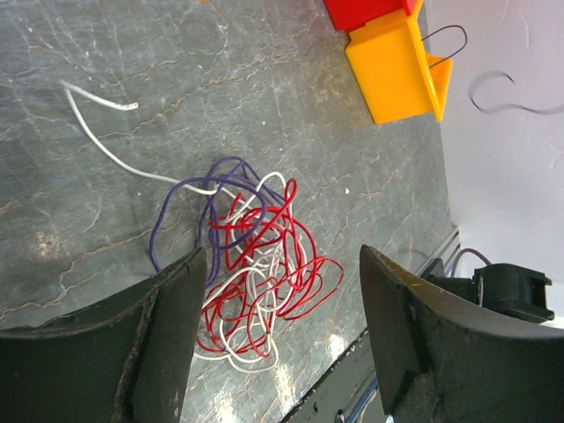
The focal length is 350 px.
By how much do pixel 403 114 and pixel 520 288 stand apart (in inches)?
10.69

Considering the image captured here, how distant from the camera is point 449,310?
0.080 m

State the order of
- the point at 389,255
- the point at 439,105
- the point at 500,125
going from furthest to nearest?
the point at 500,125 > the point at 389,255 > the point at 439,105

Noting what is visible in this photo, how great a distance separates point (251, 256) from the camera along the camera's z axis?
0.226 meters

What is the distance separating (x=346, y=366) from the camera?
333 mm

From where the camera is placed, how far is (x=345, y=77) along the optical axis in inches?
14.74

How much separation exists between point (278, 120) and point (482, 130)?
59.8cm

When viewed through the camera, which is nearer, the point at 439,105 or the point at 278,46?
the point at 278,46

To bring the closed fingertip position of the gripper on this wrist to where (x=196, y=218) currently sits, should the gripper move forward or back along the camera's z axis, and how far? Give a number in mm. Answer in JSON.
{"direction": "forward", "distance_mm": 54}

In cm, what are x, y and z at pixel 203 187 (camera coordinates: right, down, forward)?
(-5.1, -1.5, 20.9)

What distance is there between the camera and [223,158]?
0.225m

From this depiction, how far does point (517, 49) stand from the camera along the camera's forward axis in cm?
64.6

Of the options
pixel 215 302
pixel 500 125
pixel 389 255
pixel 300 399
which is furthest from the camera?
pixel 500 125

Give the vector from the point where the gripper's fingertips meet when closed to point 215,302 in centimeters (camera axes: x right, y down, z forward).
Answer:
(-4.1, 3.4, 5.7)

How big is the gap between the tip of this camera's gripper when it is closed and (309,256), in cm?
14.6

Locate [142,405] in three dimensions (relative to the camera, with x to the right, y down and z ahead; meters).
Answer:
(-0.035, 0.046, 0.082)

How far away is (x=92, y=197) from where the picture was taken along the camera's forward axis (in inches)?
6.20

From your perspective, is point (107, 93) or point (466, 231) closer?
point (107, 93)

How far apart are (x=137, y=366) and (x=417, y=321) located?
0.067 metres

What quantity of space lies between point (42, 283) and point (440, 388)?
0.149 m

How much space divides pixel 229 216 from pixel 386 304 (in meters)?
0.128

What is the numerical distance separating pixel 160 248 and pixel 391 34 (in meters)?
0.302

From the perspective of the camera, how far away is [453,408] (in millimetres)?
70

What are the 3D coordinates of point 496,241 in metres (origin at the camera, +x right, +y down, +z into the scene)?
(0.454, 0.062, 0.744)

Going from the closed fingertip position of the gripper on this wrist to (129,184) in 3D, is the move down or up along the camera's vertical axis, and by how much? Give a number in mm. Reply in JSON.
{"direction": "up", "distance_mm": 33}

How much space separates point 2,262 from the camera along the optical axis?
13.0 centimetres
